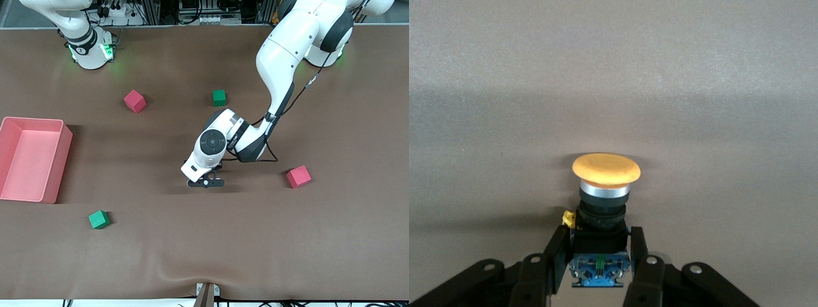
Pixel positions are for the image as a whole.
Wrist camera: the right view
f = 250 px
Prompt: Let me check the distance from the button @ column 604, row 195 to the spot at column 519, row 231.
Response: 7.3 centimeters

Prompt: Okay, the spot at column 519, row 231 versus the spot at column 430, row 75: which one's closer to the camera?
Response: The spot at column 430, row 75

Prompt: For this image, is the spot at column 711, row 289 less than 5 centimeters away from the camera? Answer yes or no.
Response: No

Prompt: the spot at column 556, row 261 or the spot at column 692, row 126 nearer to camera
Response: The spot at column 556, row 261

